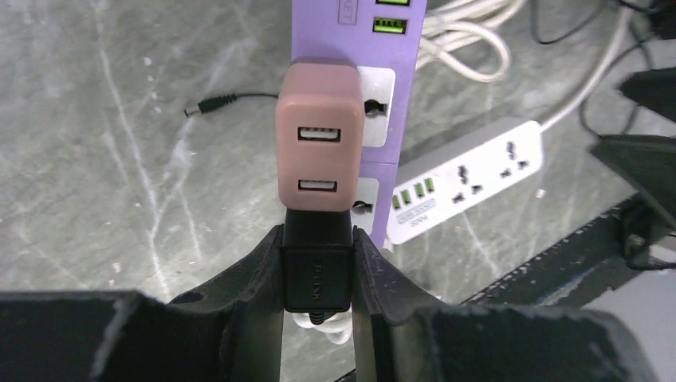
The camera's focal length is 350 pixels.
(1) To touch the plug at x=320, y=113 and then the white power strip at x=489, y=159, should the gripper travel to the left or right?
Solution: right
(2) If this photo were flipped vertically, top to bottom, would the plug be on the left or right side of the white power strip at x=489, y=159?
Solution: left
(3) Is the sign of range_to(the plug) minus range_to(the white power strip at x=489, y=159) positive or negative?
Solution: negative
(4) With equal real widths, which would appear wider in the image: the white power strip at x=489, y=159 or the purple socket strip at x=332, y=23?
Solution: the purple socket strip
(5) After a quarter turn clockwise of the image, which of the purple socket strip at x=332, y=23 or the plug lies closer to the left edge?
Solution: the plug
